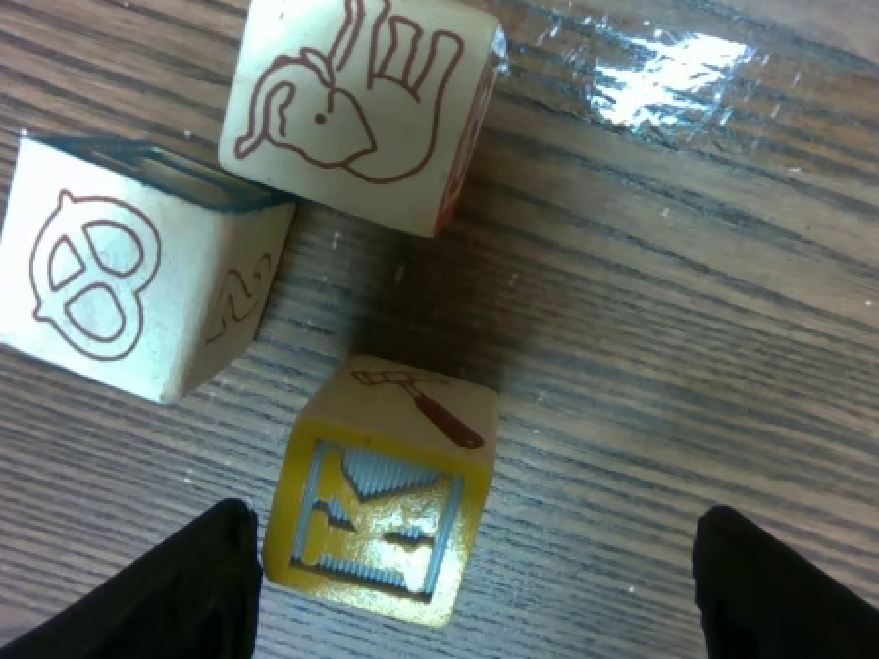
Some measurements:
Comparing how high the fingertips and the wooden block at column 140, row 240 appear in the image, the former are lower.
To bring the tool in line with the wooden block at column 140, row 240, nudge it left.
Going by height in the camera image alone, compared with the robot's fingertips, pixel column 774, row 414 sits higher.
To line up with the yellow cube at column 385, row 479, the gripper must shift left.
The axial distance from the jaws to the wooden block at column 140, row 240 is 0.01 m.
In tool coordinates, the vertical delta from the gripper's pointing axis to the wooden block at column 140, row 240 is 0.04 m up.
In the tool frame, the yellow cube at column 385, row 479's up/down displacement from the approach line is 0.01 m up.
